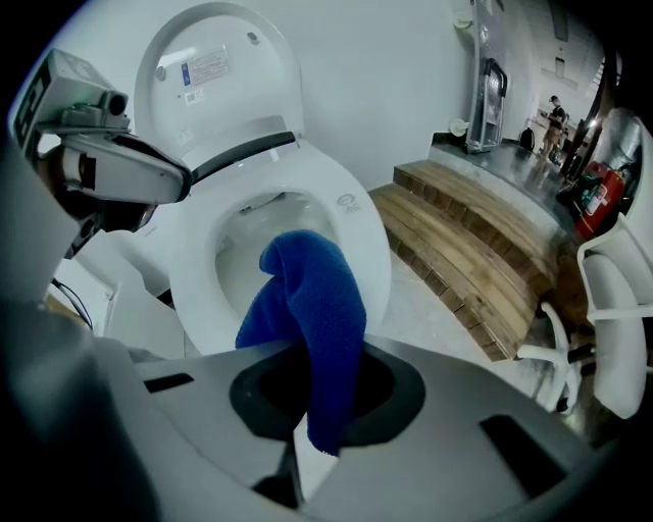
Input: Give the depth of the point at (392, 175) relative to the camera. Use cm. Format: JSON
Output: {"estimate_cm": 88.1}
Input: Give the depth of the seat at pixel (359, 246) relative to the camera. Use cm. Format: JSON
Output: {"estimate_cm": 18.1}
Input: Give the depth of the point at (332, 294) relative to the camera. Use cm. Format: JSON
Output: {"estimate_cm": 9.2}
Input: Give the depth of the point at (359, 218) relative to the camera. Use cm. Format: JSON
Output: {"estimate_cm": 20.1}
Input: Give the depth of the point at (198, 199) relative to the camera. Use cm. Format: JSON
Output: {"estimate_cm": 28.7}
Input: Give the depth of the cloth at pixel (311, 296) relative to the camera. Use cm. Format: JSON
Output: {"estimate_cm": 9.2}
